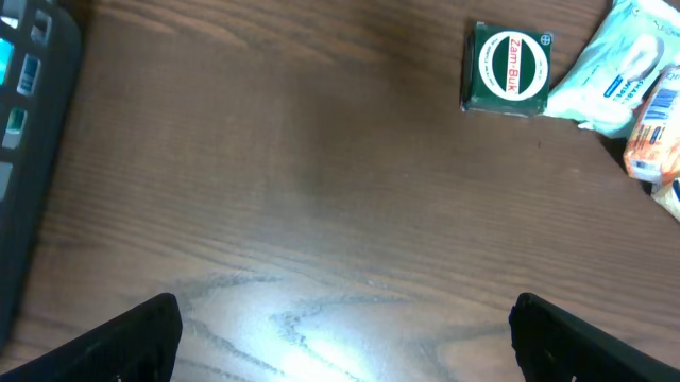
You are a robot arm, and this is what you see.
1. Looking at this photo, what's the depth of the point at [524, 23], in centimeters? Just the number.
29.4
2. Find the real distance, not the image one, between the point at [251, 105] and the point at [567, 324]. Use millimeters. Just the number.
264
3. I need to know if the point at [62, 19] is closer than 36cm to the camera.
Yes
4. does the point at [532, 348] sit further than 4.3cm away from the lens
Yes
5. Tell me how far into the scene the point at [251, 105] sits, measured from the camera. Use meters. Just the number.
0.283
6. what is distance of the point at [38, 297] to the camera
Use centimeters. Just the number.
26.8
